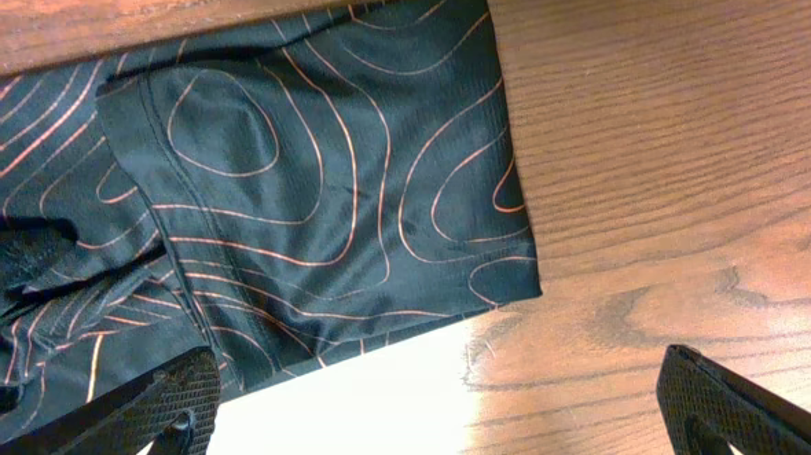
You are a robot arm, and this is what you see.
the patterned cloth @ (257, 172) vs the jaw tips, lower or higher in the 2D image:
higher
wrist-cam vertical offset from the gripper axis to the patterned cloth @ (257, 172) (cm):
up by 1.1
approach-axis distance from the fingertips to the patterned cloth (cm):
10.6
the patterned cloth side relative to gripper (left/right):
left
